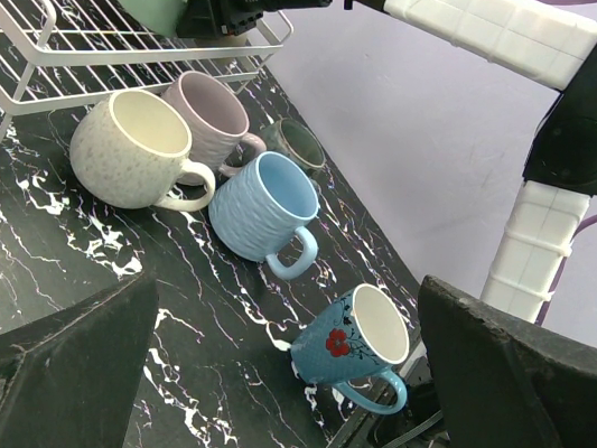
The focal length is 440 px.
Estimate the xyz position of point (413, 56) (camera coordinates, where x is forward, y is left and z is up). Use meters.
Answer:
(0.734, -0.192, 0.279)

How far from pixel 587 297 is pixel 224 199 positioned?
0.579 metres

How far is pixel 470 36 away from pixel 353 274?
35.1 centimetres

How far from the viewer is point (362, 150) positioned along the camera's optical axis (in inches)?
31.68

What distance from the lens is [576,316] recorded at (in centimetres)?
68.9

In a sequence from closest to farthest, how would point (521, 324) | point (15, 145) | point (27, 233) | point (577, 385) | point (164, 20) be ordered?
point (577, 385) → point (521, 324) → point (27, 233) → point (15, 145) → point (164, 20)

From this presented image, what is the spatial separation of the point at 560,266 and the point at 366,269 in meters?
0.299

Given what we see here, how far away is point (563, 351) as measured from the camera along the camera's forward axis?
0.083m

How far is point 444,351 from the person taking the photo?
12.3 centimetres

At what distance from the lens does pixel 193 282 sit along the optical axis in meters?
0.426

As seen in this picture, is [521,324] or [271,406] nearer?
[521,324]

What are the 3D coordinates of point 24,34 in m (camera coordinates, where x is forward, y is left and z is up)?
(0.302, 0.192, 0.133)

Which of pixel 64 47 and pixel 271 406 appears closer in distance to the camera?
pixel 271 406

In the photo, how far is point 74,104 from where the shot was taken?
37.9 cm

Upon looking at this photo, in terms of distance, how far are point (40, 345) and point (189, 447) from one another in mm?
294

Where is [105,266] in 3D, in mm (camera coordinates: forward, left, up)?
(370, 164, -36)

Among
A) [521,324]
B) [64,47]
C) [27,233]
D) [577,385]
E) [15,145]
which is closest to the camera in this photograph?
[577,385]

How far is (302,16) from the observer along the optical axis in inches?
32.10

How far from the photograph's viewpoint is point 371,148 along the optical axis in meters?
0.795

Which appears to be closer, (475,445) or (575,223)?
(475,445)

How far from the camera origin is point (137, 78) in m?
0.537

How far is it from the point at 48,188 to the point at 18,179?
2.4cm

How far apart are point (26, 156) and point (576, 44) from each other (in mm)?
475
